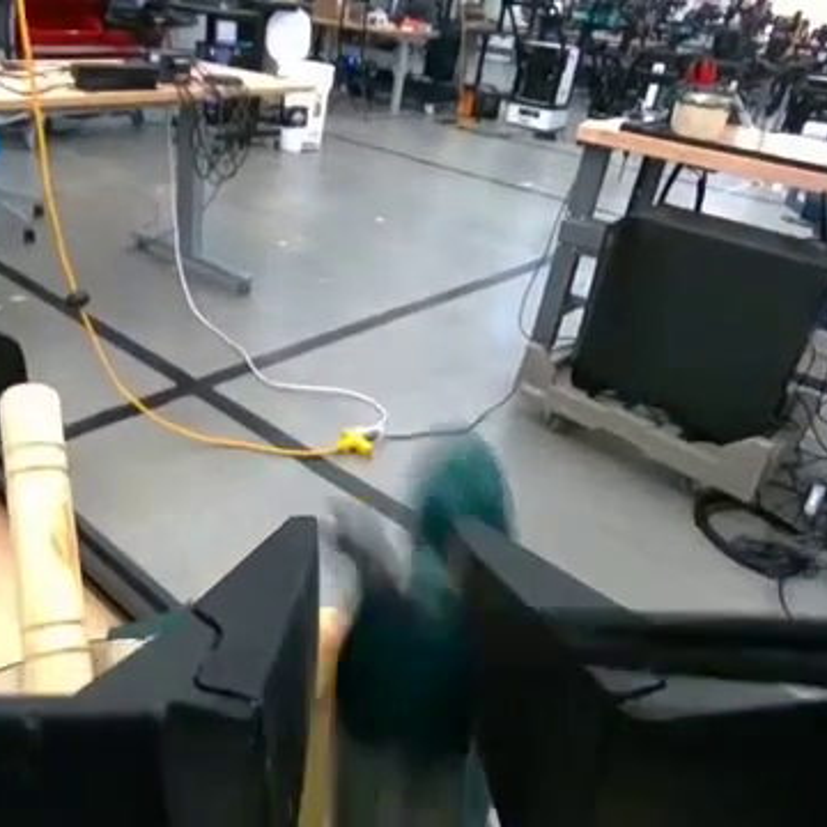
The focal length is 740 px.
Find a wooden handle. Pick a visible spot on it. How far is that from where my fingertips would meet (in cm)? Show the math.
Where the fingertips would meet: pixel (375, 542), depth ≈ 10.9 cm
Wooden handle: pixel (37, 481), depth ≈ 19.3 cm
Ahead = object depth - fingertip depth = 19.3 - 10.9 = 8.4 cm
Right of the fingertips ≈ -8.0 cm
Down from the fingertips ≈ -0.2 cm
Total distance = √(ahead² + right² + down²) = √(8.4² + (-8.0)² + (-0.2)²) = 11.6 cm
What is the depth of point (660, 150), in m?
2.089
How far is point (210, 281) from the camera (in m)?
3.014
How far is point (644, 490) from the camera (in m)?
2.032
